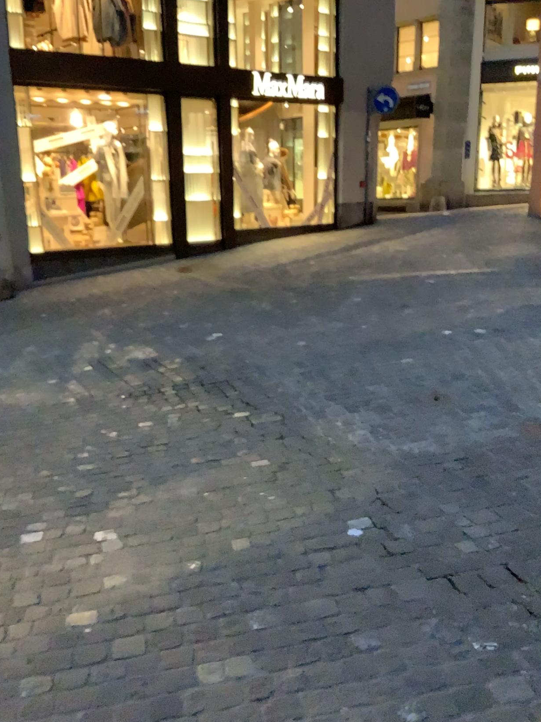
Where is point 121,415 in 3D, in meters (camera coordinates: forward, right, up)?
(4.63, -0.98, -0.36)

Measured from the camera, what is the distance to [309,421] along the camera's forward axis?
415 cm

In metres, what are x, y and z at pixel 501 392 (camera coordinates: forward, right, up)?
(4.28, 1.39, -0.19)

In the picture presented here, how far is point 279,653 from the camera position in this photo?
2.08 m

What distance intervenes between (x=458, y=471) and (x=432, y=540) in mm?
683

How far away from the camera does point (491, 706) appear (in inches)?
71.0

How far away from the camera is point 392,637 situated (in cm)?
211

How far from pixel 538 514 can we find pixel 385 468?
78 cm

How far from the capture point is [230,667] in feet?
6.69

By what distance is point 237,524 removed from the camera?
9.69ft

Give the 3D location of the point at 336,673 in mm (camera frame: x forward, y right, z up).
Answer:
(1974, 184, -876)

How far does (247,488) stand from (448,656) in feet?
4.86

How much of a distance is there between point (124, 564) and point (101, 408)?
2.26m

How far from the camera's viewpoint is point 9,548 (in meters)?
2.90

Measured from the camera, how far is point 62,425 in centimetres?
455

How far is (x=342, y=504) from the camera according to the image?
3.05 m
